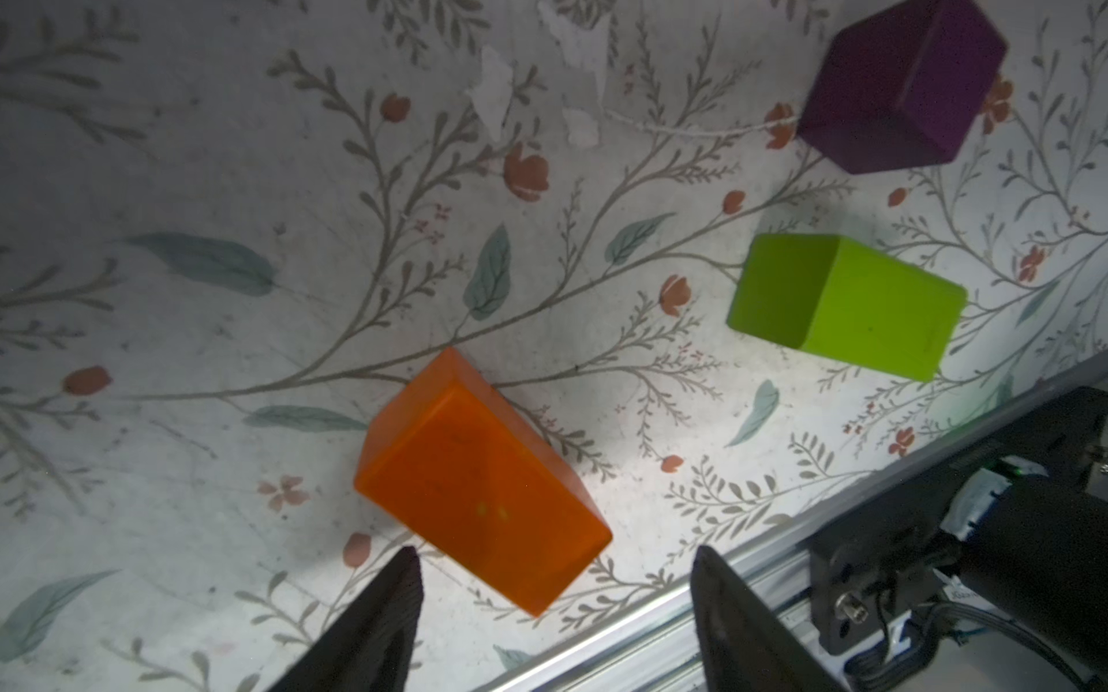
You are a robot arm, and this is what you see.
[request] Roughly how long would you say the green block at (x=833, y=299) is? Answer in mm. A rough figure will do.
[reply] It measures roughly 65 millimeters.
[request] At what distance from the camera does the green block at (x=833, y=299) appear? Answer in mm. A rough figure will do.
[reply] Around 103 millimeters.
